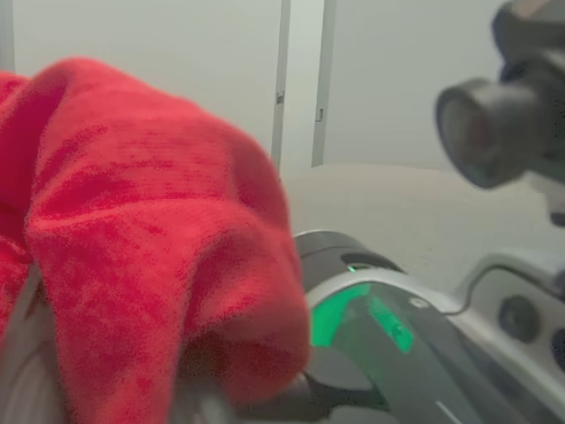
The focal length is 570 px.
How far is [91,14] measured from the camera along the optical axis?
834mm

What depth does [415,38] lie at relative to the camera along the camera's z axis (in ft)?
4.021

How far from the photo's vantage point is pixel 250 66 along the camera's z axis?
136.1 cm

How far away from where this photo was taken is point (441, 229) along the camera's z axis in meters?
0.846

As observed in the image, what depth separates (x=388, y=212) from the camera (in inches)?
35.61

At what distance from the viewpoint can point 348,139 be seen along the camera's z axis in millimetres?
1343

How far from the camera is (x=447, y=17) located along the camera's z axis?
1.189 meters

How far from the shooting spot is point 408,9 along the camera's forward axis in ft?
3.976

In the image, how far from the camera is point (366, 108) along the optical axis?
4.291 feet
